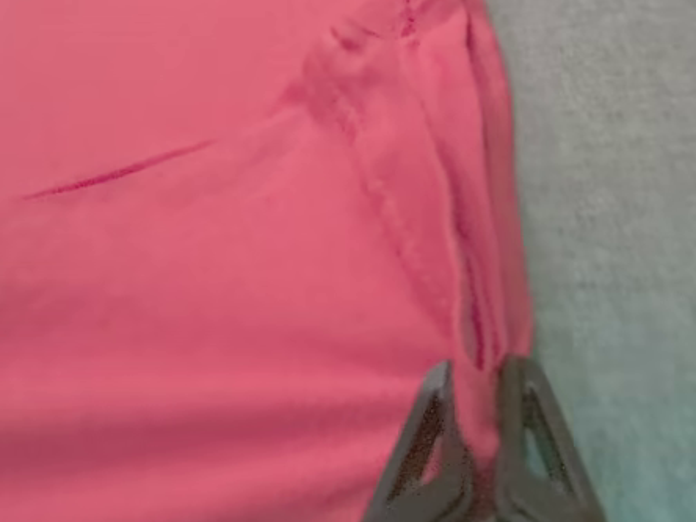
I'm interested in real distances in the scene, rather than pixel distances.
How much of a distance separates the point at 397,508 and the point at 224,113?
0.12 m

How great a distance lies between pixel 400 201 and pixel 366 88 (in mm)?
33

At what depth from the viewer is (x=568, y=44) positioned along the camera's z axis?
0.545 ft

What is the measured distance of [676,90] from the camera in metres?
0.15

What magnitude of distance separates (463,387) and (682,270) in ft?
0.15

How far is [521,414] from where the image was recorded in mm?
92

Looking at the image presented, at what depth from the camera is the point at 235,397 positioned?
0.12m

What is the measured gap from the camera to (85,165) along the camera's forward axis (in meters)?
0.18

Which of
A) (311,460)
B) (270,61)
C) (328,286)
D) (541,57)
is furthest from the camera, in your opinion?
(270,61)

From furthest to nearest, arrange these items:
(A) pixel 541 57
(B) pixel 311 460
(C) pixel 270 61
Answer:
(C) pixel 270 61, (A) pixel 541 57, (B) pixel 311 460

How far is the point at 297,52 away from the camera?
0.19 m

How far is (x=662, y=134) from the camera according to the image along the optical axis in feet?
0.47

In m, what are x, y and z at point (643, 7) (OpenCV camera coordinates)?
(0.066, -0.057, 0.169)

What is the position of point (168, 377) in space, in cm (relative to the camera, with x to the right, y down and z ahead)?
(-2.8, 1.9, 12.9)

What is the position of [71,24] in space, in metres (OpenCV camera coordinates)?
(-0.073, -0.063, 0.226)

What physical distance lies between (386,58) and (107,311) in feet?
0.24

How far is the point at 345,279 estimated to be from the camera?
13.3 cm

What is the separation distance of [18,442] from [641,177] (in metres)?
0.11

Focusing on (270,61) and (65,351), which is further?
(270,61)

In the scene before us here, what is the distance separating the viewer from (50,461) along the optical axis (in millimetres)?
125

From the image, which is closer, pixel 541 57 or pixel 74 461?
pixel 74 461

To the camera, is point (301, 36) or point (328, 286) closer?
point (328, 286)

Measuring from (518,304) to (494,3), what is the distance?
0.300 ft
